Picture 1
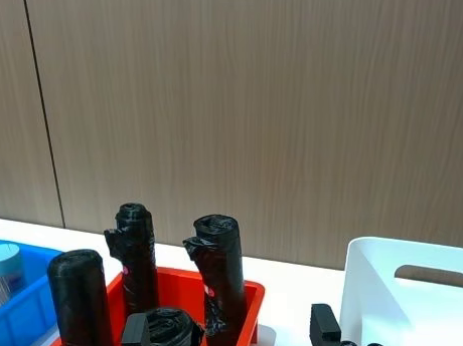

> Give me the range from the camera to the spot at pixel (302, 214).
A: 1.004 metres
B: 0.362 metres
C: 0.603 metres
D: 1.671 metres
C: 0.603 metres
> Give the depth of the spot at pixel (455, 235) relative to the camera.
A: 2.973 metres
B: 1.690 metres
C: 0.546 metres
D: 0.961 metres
C: 0.546 metres
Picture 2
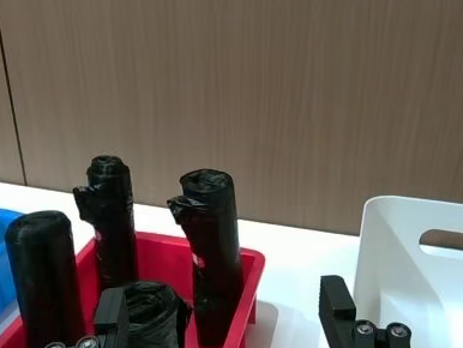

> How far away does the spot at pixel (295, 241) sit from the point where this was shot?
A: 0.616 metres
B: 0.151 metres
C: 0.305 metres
A: 0.616 metres
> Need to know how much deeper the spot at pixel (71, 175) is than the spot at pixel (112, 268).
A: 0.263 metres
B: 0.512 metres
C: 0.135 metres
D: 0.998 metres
A: 0.263 metres
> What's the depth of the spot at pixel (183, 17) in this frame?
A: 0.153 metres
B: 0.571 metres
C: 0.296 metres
B: 0.571 metres
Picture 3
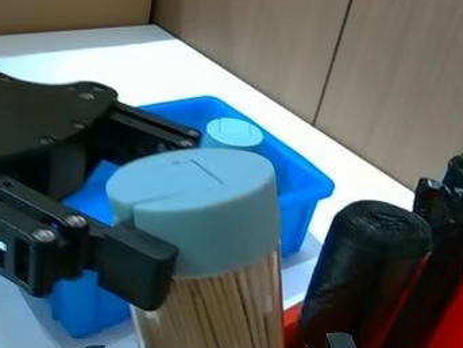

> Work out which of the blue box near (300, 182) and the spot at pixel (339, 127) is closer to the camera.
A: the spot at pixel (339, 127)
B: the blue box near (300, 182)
B: the blue box near (300, 182)
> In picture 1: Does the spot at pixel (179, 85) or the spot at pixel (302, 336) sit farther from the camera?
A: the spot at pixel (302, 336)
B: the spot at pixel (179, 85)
B: the spot at pixel (179, 85)
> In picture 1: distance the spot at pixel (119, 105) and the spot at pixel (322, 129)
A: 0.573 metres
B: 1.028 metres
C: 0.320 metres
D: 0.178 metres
C: 0.320 metres
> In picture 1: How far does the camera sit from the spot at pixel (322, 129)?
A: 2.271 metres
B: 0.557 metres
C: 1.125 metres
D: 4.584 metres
B: 0.557 metres
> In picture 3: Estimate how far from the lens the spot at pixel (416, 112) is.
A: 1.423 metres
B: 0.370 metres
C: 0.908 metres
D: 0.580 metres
D: 0.580 metres
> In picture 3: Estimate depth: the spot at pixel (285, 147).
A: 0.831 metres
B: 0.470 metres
B: 0.470 metres
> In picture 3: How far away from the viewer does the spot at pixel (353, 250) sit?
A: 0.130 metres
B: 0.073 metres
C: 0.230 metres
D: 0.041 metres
C: 0.230 metres
